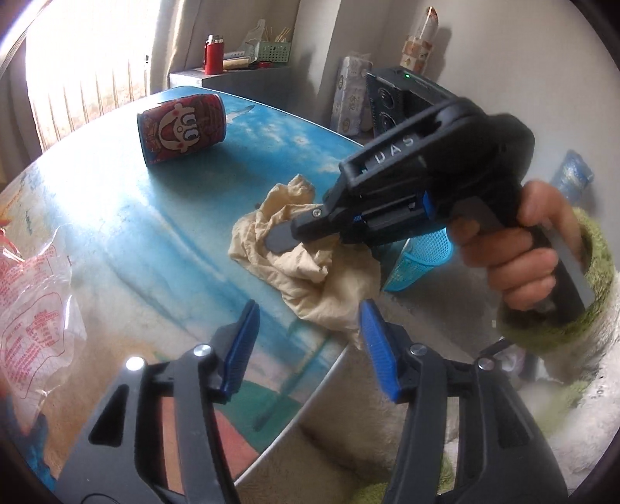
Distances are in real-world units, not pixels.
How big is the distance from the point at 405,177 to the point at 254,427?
5.59 inches

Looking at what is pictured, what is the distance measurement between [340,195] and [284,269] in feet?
0.177

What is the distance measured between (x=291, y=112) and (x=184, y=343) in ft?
5.009

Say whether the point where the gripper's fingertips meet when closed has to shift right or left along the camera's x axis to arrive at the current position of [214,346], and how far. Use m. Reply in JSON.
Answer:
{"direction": "left", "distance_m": 0.036}

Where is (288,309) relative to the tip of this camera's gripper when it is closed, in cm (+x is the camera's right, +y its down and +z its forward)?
(-1.4, 0.3, 1.1)

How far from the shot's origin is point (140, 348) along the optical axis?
0.337 feet

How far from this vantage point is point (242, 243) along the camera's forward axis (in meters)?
0.152

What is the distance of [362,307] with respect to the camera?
0.117 meters

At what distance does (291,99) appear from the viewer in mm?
1284

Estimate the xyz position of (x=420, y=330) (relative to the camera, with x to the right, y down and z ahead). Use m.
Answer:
(0.345, 0.262, 0.672)

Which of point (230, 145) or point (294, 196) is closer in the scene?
point (294, 196)

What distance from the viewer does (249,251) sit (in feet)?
0.488

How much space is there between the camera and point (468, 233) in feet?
0.383

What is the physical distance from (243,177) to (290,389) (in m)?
0.180

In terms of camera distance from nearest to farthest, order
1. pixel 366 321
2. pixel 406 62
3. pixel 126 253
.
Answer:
pixel 366 321
pixel 126 253
pixel 406 62

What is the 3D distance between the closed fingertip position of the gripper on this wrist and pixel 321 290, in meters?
0.014

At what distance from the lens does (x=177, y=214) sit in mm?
168

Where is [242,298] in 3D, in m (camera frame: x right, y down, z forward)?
(-0.042, 0.031, 0.139)

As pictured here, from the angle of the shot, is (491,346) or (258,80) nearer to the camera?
(491,346)

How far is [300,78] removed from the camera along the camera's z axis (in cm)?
116.1

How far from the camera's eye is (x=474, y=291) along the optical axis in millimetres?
810

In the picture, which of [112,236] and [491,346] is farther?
[491,346]

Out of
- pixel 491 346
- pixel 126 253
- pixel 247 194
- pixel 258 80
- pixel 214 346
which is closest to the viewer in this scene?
pixel 214 346

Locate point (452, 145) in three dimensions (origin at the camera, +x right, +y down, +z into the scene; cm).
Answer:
(5.7, -4.2, 7.9)

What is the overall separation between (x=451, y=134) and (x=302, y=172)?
0.174 metres

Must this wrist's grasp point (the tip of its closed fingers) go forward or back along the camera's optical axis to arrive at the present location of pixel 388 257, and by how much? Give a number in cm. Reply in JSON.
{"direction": "forward", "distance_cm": 5.5}

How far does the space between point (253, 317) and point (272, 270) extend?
4.5 centimetres
